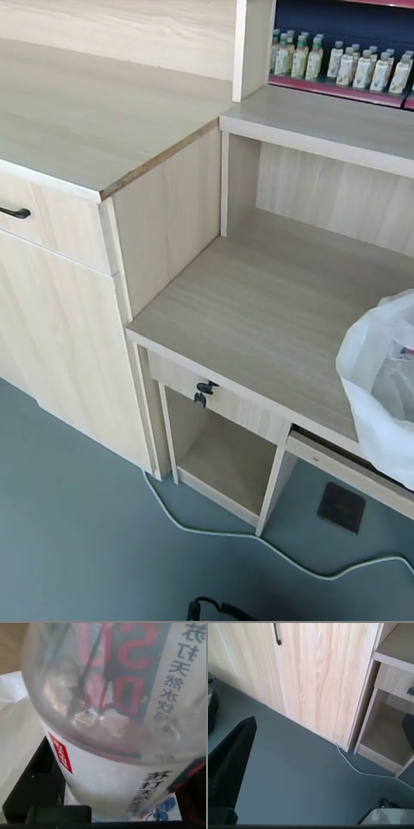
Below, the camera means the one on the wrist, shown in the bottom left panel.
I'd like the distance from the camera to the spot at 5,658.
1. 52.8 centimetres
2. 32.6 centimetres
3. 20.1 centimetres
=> 2
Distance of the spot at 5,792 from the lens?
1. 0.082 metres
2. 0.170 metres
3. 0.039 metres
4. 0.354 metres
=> 2
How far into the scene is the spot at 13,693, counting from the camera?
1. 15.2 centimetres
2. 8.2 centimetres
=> 1
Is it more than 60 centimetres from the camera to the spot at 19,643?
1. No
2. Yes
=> 1
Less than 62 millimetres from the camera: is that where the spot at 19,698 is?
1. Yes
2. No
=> 2
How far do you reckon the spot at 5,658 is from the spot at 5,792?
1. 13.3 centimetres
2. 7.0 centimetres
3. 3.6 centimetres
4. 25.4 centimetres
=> 4
